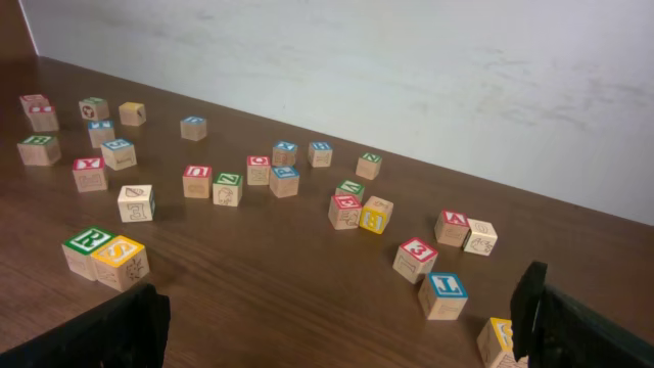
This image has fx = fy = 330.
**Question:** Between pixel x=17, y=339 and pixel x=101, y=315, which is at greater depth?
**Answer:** pixel x=17, y=339

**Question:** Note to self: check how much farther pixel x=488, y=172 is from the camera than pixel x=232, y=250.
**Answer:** 23.7 cm

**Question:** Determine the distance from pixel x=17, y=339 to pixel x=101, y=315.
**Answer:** 25.8 cm

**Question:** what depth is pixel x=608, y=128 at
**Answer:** 49.8 cm

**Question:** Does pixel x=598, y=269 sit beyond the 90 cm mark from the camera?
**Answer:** nope

